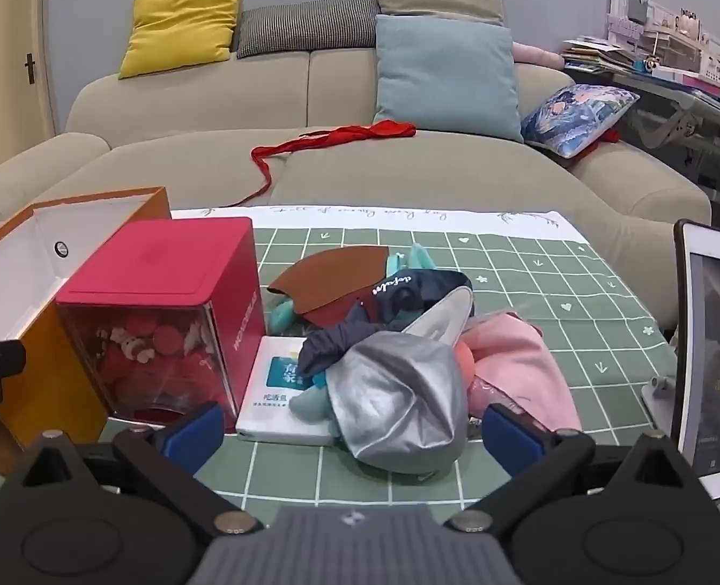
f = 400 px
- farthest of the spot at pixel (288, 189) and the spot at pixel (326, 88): The spot at pixel (326, 88).
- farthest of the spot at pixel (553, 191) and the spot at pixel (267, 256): The spot at pixel (553, 191).
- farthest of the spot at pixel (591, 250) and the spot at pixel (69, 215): The spot at pixel (591, 250).
